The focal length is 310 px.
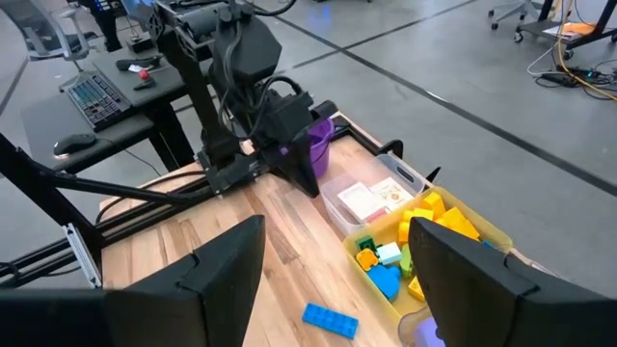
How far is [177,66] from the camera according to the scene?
61.1cm

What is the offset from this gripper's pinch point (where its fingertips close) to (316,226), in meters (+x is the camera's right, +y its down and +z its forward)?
(0.008, 0.099, 0.610)

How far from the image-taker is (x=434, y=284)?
0.290 feet

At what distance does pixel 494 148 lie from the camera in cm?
210.0

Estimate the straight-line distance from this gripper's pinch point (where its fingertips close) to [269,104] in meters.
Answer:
0.279

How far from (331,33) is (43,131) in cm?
357.4

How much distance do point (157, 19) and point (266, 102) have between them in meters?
0.328

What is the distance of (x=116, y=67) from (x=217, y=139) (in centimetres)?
76.7

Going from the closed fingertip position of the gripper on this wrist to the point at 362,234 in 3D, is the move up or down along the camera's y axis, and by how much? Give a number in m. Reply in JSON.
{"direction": "down", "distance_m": 0.099}

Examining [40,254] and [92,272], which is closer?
[92,272]

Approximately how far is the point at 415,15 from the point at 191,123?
125.45 inches

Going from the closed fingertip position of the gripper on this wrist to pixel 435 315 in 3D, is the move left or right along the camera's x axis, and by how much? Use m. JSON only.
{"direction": "right", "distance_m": 0.026}

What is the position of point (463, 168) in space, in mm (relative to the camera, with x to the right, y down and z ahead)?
(996, -42, 2006)

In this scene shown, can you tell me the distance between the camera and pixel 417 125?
239.5 centimetres

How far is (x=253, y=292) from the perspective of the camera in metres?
0.092

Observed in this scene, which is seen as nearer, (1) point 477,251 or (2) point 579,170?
(1) point 477,251

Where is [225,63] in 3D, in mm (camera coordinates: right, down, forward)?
(-87, -116, 325)

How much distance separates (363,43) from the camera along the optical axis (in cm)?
362.6

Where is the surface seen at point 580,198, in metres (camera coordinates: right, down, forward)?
(1.514, 0.130, 1.721)

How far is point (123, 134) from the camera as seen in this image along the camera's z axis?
1.012 m

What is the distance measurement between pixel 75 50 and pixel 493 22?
4.420 m

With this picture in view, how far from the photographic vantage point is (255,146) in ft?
1.321

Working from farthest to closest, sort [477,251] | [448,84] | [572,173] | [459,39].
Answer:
[459,39] > [448,84] > [572,173] > [477,251]

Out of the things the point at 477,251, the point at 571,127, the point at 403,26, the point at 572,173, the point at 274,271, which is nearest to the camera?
the point at 477,251

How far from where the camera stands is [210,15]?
373 millimetres

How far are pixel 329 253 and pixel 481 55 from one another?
10.562 feet

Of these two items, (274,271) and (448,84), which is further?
(448,84)
